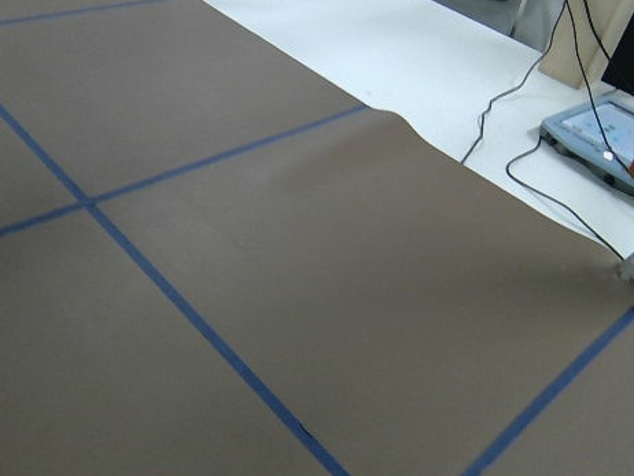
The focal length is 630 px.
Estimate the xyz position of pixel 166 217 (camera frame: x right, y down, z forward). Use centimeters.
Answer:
(-14.2, -2.0, 59.5)

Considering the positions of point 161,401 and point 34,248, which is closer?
point 161,401

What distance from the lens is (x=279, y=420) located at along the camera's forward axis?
449mm

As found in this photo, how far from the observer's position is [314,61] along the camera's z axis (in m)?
1.16

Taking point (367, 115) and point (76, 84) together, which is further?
point (367, 115)

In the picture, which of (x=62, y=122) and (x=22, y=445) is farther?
(x=62, y=122)

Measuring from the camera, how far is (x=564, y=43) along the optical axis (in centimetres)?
122.7

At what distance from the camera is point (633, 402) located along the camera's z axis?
1.715ft

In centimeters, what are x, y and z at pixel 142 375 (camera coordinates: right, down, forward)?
(-12.8, 10.0, 45.7)

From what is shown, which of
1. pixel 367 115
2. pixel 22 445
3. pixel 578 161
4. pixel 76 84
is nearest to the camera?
pixel 22 445

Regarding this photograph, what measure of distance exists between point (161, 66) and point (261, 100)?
0.15m

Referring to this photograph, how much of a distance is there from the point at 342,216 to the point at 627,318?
0.926 feet

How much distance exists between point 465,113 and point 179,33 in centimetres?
49.9

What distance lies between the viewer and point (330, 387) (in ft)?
1.57

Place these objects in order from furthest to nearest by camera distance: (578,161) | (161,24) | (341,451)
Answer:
(578,161) → (161,24) → (341,451)

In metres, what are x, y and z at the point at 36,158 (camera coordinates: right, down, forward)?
(-0.284, -0.081, 0.631)

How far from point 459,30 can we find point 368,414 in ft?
3.70

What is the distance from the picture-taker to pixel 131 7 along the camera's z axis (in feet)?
3.11

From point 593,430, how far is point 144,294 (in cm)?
36.7

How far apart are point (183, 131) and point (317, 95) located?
20.5 centimetres

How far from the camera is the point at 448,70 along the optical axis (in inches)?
48.14

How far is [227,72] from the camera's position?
84.0 centimetres

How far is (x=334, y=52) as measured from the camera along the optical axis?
47.30 inches
